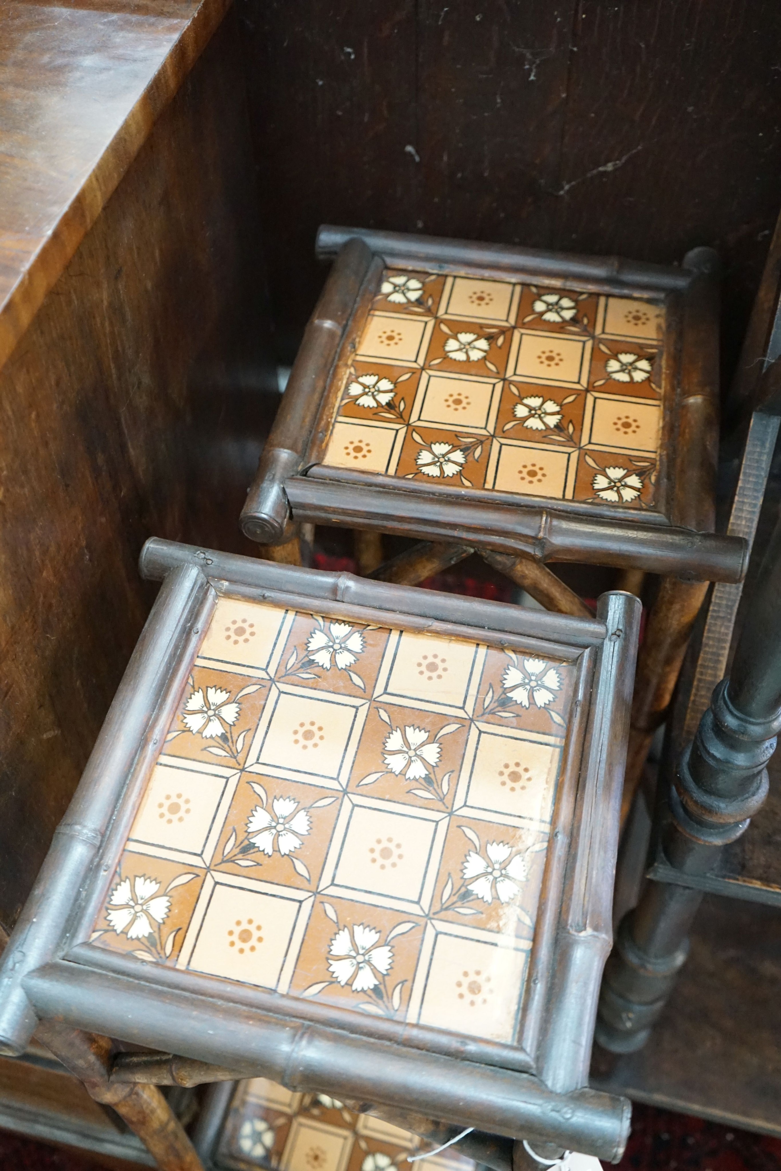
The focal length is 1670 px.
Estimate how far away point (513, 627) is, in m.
0.886
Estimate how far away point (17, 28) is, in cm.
90.9
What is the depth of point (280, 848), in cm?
82.2
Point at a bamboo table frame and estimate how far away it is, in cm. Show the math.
Location: (508, 512)
Endpoints: (298, 357), (742, 554)
Apparent size = √((742 − 298)² + (554 − 357)²) = 486 px
Physical size ≈ 28.0 cm
Distance = focal length × physical size / apparent size = 1670 × 28.0 / 486 = 96.2 cm
